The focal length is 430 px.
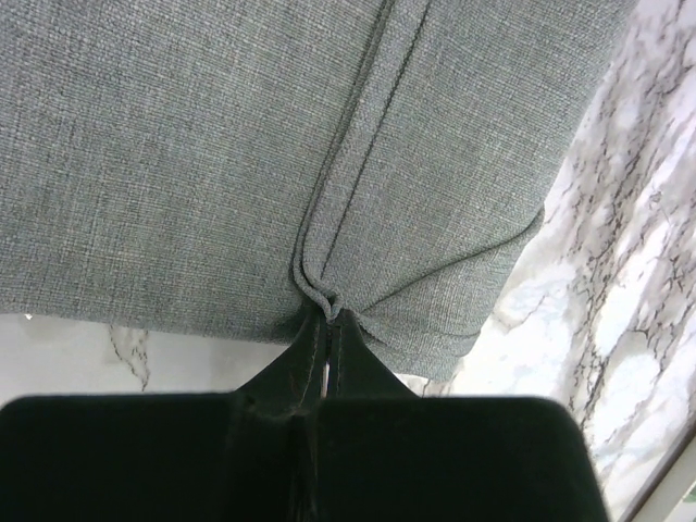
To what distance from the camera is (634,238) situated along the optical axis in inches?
7.74

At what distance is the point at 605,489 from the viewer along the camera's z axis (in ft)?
0.922

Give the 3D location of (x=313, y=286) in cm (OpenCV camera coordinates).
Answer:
(-1.3, 0.8, 14.9)

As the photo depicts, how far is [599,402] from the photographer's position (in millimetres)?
240

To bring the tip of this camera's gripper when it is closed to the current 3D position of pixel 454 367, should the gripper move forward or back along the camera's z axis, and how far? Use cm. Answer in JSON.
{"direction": "forward", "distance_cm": 2.5}

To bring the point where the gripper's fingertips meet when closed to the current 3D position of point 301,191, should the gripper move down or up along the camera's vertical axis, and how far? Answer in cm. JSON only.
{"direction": "up", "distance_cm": 4.3}

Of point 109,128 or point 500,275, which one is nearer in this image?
point 109,128

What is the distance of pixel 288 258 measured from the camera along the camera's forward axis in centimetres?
14.4

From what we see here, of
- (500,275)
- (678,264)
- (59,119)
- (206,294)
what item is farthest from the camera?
(678,264)

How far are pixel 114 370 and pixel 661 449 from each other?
334 millimetres

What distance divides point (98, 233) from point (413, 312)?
0.351ft

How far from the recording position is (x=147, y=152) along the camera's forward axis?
12.0 centimetres

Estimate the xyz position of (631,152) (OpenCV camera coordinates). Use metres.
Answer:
(0.117, -0.046, 0.176)

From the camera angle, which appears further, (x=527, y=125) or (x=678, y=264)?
(x=678, y=264)

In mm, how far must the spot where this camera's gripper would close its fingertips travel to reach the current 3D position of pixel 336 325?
22

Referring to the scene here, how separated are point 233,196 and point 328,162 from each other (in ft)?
0.104

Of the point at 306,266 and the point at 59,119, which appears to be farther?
the point at 306,266

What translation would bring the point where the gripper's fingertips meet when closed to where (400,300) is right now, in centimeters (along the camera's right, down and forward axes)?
(2.4, -0.6, 0.8)

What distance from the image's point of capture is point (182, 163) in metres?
0.124

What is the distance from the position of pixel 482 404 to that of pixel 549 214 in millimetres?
161

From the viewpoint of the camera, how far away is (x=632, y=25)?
0.153 m

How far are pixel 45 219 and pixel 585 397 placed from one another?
258 mm

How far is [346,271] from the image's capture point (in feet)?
0.487

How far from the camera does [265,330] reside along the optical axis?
0.150 m

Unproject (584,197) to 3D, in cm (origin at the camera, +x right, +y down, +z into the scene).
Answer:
(9.8, -2.8, 17.7)

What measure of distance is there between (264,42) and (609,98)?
0.131 meters

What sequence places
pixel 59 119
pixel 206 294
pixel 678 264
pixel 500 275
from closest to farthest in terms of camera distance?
pixel 59 119, pixel 206 294, pixel 500 275, pixel 678 264
